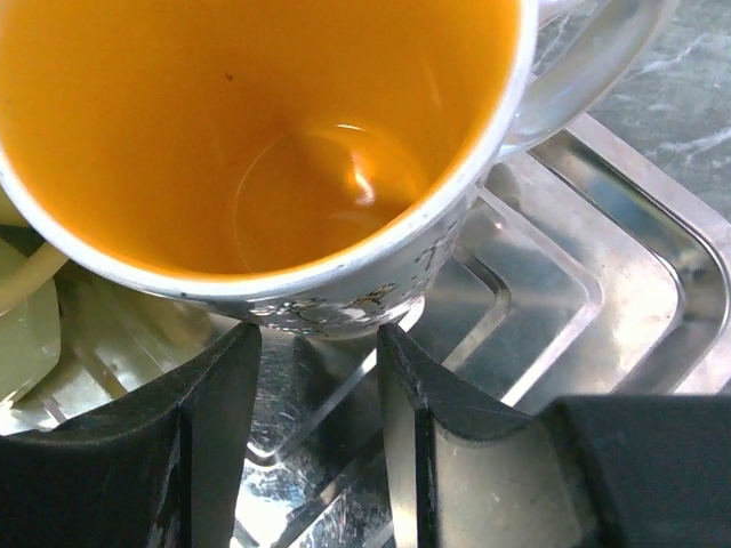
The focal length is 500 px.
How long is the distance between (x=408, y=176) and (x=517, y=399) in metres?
0.086

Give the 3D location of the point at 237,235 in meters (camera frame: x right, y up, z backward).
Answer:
(-0.041, 0.012, -0.155)

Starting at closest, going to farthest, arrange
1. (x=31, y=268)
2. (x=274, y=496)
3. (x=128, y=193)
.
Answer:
(x=128, y=193)
(x=31, y=268)
(x=274, y=496)

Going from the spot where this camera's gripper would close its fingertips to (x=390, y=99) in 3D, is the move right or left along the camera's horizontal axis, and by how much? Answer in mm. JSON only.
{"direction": "right", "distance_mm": 21}

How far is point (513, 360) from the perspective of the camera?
0.178 m

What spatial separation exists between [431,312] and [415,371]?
0.271 ft

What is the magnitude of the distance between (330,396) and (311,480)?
30 mm

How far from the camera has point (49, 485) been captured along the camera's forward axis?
45 mm

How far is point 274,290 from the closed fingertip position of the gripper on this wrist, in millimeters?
85

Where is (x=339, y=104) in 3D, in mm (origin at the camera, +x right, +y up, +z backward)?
(-8, 51, -149)

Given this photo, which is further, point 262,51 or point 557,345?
point 557,345

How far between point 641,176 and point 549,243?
38 mm

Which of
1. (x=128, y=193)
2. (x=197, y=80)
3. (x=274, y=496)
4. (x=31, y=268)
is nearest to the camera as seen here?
(x=128, y=193)

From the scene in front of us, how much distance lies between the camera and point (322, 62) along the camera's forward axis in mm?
134

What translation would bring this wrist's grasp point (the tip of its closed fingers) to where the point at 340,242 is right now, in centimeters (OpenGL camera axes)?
(0.6, 2.8, -0.8)

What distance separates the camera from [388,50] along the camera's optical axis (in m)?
0.123

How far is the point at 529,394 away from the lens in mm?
175

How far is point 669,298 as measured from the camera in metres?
0.178

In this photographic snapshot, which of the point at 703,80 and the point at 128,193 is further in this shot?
the point at 703,80

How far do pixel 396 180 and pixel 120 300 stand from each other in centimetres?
12.0

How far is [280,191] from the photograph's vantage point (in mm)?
159

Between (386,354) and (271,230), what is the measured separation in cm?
6.1

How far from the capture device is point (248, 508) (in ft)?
0.574

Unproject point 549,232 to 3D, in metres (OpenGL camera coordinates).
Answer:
(0.067, 0.015, -0.185)

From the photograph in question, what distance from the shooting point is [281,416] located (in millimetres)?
180

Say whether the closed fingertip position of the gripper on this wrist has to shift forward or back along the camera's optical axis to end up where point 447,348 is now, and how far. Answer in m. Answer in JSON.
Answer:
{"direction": "forward", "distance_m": 0.031}
